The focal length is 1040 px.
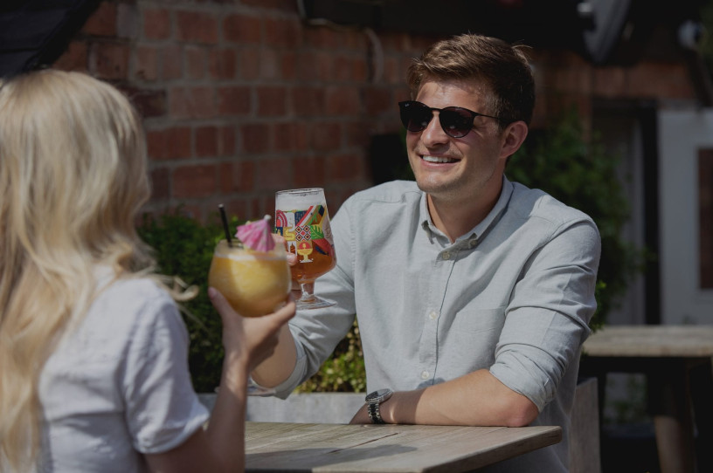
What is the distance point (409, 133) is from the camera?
9.21 feet

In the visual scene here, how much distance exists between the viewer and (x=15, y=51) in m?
3.60

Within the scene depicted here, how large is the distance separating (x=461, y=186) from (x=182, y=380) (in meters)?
1.23

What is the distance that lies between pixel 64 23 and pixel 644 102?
5.54m

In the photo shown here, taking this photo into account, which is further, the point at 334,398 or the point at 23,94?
the point at 334,398

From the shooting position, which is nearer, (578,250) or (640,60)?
(578,250)

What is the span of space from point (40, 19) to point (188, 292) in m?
2.29

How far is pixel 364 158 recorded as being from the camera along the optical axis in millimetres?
5262

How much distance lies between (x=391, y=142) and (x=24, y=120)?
12.0 ft

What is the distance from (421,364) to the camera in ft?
8.92

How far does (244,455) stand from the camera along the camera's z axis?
1.78 m

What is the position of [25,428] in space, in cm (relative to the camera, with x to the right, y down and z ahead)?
(-53, 31, 168)

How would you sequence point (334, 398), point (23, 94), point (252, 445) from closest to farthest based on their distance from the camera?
point (23, 94) → point (252, 445) → point (334, 398)

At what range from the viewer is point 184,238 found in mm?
3701

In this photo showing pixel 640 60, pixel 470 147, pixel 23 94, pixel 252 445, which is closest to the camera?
pixel 23 94

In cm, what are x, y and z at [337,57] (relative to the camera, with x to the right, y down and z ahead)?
(-9, -87, 507)

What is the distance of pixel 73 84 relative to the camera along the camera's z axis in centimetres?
173

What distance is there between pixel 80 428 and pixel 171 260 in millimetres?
1933

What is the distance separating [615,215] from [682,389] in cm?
247

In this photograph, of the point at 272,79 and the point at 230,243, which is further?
the point at 272,79

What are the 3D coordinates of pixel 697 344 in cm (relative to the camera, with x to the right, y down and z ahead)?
(129, 41, 396)

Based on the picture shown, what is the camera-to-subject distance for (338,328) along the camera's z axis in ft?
9.41

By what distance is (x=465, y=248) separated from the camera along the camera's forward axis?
2750 mm
